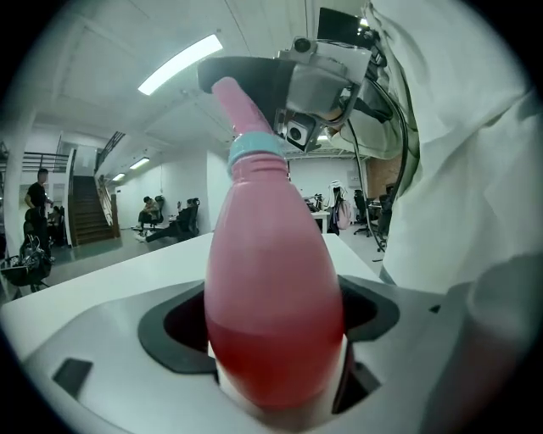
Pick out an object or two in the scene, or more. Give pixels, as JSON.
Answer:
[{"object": "teal collar", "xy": [254, 149]}]

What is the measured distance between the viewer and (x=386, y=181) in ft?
10.493
